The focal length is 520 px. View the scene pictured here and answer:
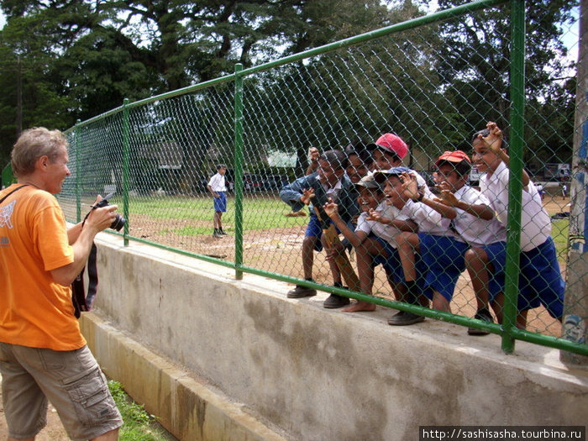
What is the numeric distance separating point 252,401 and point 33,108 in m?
31.6

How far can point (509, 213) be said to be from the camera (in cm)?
214

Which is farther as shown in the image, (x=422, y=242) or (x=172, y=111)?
(x=172, y=111)

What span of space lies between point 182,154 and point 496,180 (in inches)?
134

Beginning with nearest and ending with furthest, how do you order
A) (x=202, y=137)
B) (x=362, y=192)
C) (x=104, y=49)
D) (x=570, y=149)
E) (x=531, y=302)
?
1. (x=570, y=149)
2. (x=531, y=302)
3. (x=362, y=192)
4. (x=202, y=137)
5. (x=104, y=49)

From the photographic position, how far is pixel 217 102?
4.25 m

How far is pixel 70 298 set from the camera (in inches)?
110

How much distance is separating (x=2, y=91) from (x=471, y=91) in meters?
33.7

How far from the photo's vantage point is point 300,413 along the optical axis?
3.01m

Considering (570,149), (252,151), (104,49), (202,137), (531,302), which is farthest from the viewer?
(104,49)

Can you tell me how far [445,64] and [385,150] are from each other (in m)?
0.64

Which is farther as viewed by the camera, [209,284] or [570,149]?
[209,284]

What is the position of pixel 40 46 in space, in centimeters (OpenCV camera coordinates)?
(-1440, -989, 2978)

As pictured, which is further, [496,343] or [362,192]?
[362,192]

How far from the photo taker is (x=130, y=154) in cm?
562

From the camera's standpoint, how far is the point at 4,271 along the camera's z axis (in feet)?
8.67

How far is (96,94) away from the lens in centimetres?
3058

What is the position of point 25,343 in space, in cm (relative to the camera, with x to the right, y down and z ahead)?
(-132, 61, 257)

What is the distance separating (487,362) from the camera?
2.10 m

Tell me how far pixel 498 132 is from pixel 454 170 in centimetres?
48

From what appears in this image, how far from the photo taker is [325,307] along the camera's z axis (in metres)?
2.94

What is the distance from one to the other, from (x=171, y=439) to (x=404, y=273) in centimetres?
239

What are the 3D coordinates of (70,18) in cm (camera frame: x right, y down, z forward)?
(-1292, -1163, 3022)
